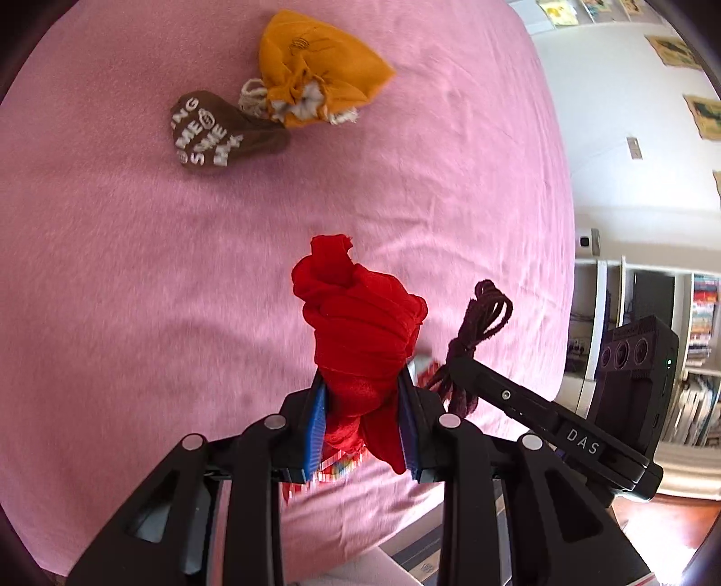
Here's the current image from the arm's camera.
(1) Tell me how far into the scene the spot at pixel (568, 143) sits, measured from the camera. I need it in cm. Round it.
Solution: 118 cm
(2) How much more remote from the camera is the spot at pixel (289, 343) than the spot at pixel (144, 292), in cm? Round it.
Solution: 6 cm
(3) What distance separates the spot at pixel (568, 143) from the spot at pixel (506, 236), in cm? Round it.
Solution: 164 cm
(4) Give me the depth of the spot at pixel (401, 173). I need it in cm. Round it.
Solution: 25 cm
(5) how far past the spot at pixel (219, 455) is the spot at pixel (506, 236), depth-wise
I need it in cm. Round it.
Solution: 31 cm
